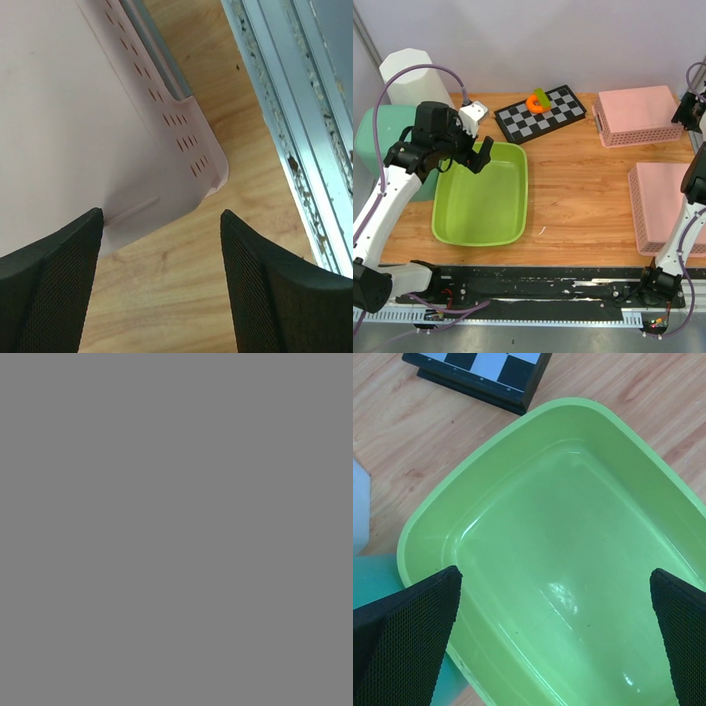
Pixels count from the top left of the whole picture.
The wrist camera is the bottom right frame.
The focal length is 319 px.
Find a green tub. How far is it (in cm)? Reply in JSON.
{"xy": [569, 500], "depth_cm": 39.1}
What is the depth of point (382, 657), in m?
0.082
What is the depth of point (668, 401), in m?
0.388
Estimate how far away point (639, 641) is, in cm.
37.4
